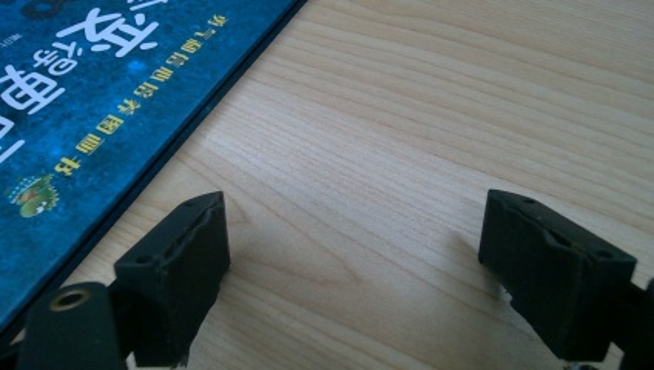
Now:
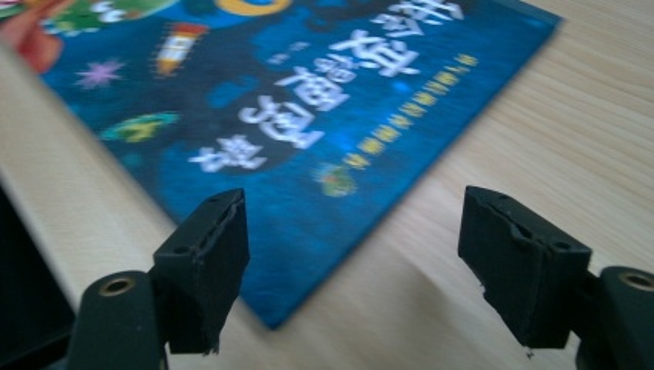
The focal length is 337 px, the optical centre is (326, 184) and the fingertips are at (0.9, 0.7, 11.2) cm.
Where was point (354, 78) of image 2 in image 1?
[75, 67]
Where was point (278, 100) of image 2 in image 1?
out of view
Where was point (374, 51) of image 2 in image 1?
[110, 31]
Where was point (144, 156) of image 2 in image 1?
out of view
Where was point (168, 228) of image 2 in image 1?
out of view
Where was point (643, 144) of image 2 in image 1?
[405, 74]
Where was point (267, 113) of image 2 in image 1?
out of view
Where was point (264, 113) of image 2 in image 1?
out of view
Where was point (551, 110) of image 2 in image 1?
[317, 58]
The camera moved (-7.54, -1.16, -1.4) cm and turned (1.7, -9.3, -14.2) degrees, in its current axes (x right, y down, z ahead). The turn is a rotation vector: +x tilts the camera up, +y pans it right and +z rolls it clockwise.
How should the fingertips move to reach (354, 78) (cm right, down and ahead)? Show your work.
Match in image 1: (75, 67)
Lens distortion: small
With the camera's turn undone = (75, 67) rotated by (-1.7, 9.3, 14.2) degrees = (183, 42)
Disparity in x = 183 − 354 = -171 px
Pixels from centre = 183 − 326 = -143 px
Depth = (focal length × move right − pixels from centre × move ahead) / disparity = (337 × (-7.54) − (-143) × (-1.4)) / (-171) = (-2540.98 − 200.2) / (-171) = -2741.18 / (-171) = 16.0 cm
Right of the camera = (x − centre x) × depth / focal length = (354 − 326) × 16.0 / 337 = 1.3 cm
Down from the camera = (y − centre y) × depth / focal length = (78 − 184) × 16.0 / 337 = -5.0 cm
Offset = (right, down, depth) − fingertips = (1.3, -5.0, 16.0) − (0.9, 0.7, 11.2) = (0.4, -5.7, 4.8) cm
Between the fingers? no
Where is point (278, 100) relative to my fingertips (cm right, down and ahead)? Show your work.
Match in image 1: out of view, so can't triangulate
Depth by eye ≈ 15.5 cm
Right of the camera = (x − centre x) × depth / focal length = (278 − 326) × 15.5 / 337 = -2.2 cm
Down from the camera = (y − centre y) × depth / focal length = (100 − 184) × 15.5 / 337 = -3.9 cm
Offset = (right, down, depth) − fingertips = (-2.2, -3.9, 15.5) − (0.9, 0.7, 11.2) = (-3.1, -4.6, 4.3) cm
Between the fingers? no
